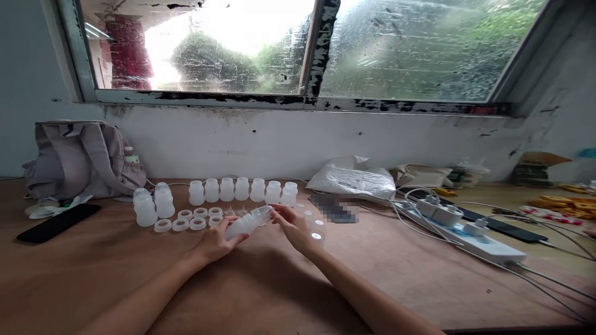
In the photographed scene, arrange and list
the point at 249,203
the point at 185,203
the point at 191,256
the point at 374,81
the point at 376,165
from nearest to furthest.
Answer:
the point at 191,256
the point at 185,203
the point at 249,203
the point at 374,81
the point at 376,165

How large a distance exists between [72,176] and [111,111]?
0.349 meters

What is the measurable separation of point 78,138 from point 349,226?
923 mm

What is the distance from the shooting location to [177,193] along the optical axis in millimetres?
536

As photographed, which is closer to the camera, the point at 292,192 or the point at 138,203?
the point at 138,203

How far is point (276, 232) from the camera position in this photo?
47.5 cm

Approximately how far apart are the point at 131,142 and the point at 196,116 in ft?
1.024

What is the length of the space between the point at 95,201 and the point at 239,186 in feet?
1.657

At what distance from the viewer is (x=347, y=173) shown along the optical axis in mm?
827

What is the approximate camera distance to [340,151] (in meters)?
0.901

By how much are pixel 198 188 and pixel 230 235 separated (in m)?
0.242

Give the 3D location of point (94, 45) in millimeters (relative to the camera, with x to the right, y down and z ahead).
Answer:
(-2212, -1862, 1161)

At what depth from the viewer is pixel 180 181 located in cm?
67.4

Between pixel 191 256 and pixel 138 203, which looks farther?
pixel 138 203

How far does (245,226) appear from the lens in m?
0.380

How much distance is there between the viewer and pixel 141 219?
0.357 meters

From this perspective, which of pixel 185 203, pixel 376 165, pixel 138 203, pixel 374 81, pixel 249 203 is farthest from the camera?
pixel 376 165

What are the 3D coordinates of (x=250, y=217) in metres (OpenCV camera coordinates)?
(-0.105, 0.152, 0.391)

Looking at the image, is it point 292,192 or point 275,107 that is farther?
point 275,107

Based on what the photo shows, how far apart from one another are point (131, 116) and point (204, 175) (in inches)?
17.36

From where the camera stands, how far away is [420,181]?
103.6cm

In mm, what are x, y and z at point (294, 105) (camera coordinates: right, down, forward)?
(-13, -345, 754)

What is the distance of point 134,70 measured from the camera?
4.677 ft
